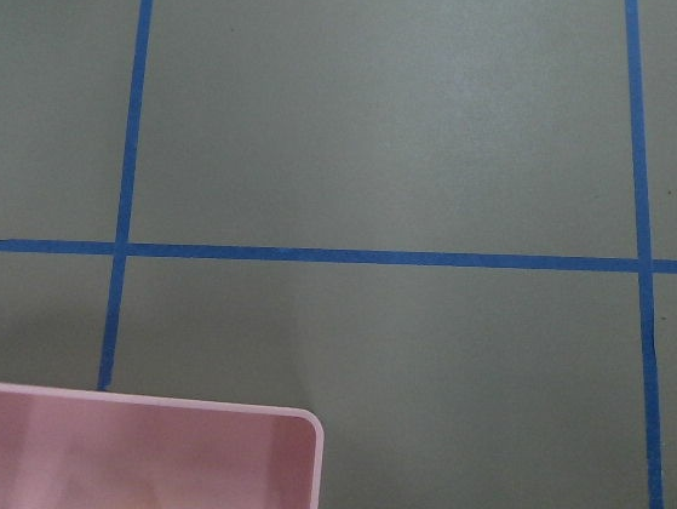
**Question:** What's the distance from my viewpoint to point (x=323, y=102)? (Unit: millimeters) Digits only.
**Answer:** 445

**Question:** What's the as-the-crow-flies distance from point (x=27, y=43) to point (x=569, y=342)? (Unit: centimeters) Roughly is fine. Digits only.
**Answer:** 49

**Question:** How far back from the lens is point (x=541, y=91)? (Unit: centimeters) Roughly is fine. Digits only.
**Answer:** 44

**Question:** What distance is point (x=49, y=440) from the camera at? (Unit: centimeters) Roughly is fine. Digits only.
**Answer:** 40

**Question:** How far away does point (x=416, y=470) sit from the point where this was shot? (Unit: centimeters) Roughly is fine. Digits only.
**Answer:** 39

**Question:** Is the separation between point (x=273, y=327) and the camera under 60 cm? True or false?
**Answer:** True.

